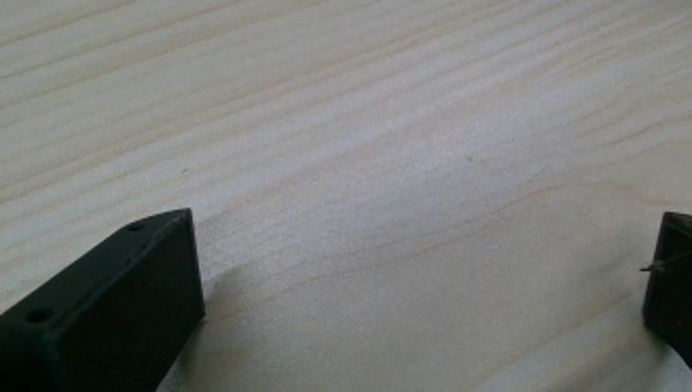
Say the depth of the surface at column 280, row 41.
0.140 m
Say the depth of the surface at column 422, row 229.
0.107 m
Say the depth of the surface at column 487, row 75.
0.128 m
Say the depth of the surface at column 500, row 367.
0.091 m
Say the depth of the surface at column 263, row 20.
0.144 m
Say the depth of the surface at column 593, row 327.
0.093 m
